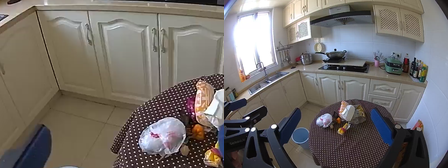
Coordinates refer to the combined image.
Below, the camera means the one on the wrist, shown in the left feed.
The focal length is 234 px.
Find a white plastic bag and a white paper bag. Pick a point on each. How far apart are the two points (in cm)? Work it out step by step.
White plastic bag: pixel (162, 136), depth ≈ 53.0 cm
White paper bag: pixel (219, 109), depth ≈ 52.1 cm
Offset across the image ≈ 15.0 cm
Depth offset = 53.0 − 52.1 = 0.9 cm
Distance = √(offset across the image² + depth offset²) = √(15.0² + 0.9²) = 15.0 cm
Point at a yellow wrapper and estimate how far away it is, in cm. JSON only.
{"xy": [212, 156], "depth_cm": 47.7}
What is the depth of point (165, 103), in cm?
68.5
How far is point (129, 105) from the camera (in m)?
1.630
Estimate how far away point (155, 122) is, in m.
0.625
